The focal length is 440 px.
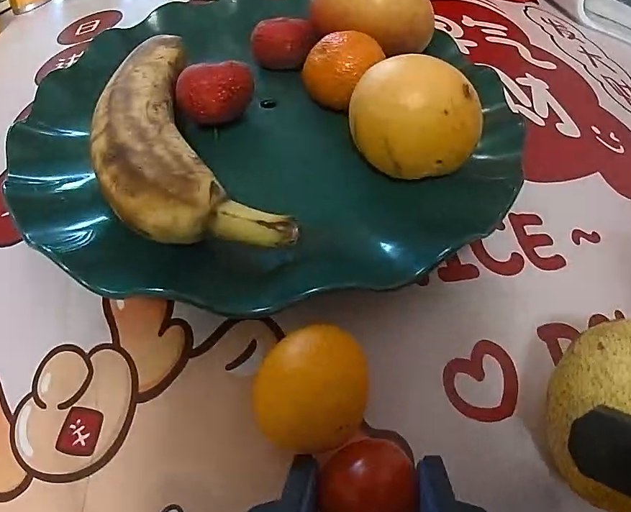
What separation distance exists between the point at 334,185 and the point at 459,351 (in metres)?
0.081

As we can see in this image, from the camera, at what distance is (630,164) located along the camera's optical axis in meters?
0.240

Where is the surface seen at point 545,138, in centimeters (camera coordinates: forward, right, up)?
(23.5, 13.3, 7.7)

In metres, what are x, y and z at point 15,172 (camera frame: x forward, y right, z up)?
(0.158, -0.129, 0.044)

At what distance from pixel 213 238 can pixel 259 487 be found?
8.0 cm

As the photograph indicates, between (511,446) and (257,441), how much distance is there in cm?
8.4

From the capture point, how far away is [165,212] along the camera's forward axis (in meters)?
0.136

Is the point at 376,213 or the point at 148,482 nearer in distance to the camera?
the point at 148,482

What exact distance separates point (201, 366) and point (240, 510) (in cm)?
4.8

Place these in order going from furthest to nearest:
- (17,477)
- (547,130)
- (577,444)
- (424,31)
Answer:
(547,130)
(424,31)
(17,477)
(577,444)

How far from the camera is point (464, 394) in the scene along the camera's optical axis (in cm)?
13.7

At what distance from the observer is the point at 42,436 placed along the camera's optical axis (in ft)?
0.390

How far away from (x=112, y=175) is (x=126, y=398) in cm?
7.5

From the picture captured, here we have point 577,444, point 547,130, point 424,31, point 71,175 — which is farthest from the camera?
point 547,130

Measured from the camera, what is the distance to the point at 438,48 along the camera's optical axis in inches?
9.25

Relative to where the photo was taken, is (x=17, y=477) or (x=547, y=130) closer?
(x=17, y=477)

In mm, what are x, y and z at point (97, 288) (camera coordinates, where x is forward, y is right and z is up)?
(125, -67, -7)

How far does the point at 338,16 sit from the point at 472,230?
13.6cm

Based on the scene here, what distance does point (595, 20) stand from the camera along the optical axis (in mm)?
402

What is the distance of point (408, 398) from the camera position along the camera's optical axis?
13.6 cm

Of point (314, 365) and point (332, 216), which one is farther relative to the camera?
point (332, 216)

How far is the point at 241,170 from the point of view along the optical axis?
7.13 inches

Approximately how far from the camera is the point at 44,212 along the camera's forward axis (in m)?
0.148
